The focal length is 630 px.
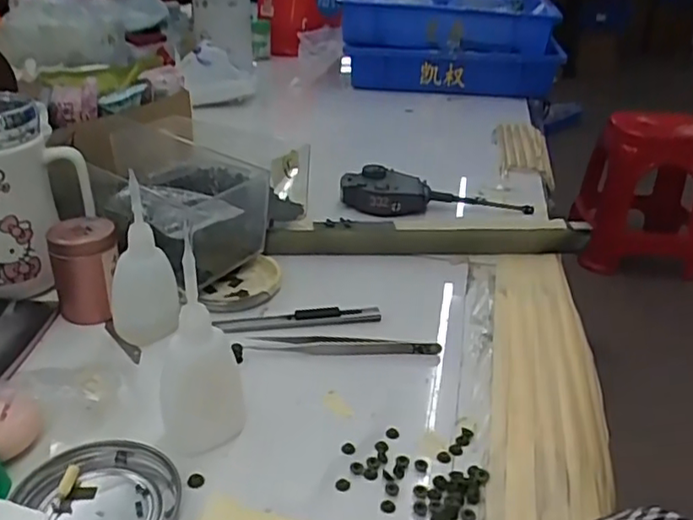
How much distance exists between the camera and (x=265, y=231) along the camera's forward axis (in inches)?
20.32

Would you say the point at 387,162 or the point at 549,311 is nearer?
the point at 549,311

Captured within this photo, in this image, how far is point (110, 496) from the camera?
11.90 inches

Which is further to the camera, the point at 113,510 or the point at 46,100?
the point at 46,100

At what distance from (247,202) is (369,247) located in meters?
0.11

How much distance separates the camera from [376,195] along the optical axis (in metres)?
0.60

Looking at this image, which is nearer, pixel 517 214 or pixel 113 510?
pixel 113 510

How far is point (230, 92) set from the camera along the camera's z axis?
972mm

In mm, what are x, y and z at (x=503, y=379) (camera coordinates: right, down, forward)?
(98, 75, 398)

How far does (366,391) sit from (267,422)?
2.67 inches

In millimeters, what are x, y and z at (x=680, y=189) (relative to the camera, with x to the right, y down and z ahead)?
(1124, -237, 2167)

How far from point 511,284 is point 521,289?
0.037 ft

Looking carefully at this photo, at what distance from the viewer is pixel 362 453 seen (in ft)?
1.11

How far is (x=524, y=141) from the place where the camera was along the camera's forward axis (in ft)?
2.63

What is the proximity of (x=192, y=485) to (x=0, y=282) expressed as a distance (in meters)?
0.23

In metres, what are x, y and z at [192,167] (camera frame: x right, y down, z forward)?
(-0.145, -0.087, 0.580)

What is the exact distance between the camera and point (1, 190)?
1.357ft

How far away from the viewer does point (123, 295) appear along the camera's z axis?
0.41 meters

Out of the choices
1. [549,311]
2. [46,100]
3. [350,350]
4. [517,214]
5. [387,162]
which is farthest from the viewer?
[387,162]

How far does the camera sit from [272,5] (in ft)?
4.24

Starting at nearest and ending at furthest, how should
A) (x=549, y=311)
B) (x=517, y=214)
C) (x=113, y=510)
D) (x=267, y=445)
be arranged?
(x=113, y=510)
(x=267, y=445)
(x=549, y=311)
(x=517, y=214)

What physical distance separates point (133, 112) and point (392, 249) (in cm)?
31.5

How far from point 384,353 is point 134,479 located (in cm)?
17.6
